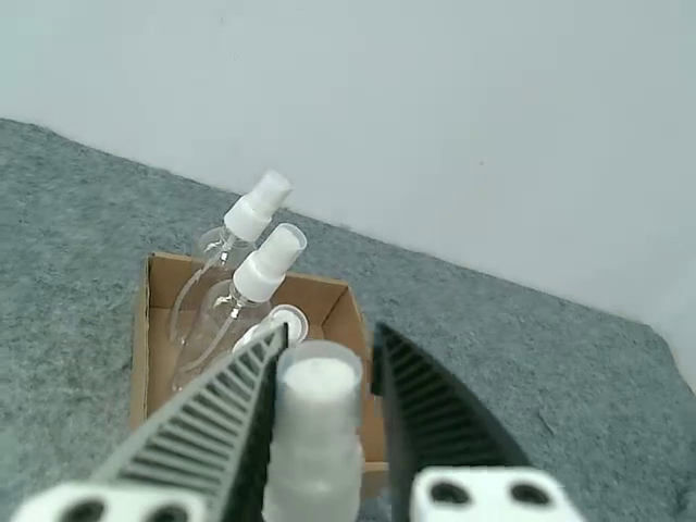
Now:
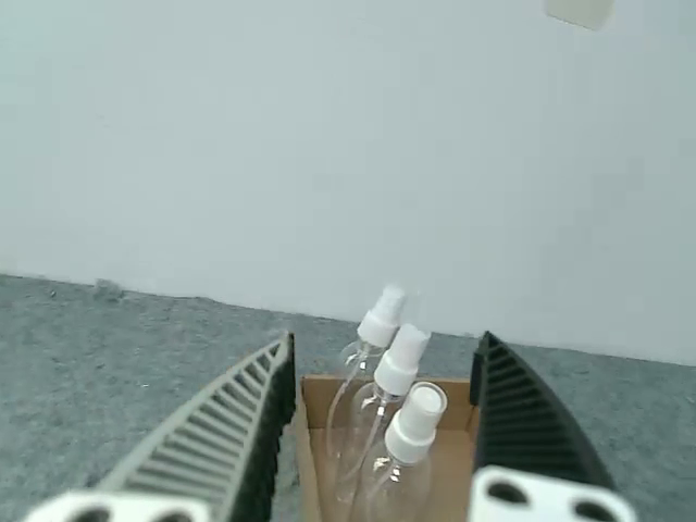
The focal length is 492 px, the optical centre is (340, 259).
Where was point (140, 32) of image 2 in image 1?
out of view
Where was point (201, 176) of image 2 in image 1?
out of view
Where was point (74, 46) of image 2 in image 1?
out of view
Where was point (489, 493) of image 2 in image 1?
on the gripper
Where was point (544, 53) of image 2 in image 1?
out of view
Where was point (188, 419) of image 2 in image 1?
on the gripper
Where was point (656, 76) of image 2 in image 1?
out of view
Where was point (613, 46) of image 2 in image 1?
out of view
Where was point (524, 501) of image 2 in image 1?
on the gripper
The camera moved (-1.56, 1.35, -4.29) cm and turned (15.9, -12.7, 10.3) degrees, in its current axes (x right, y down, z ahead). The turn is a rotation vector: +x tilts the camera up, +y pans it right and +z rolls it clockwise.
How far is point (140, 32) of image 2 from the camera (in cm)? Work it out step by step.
Same point in image 1: out of view, so can't triangulate
Depth ~ 39.8 cm
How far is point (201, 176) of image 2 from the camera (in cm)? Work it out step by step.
Same point in image 1: out of view, so can't triangulate
Depth ~ 46.8 cm
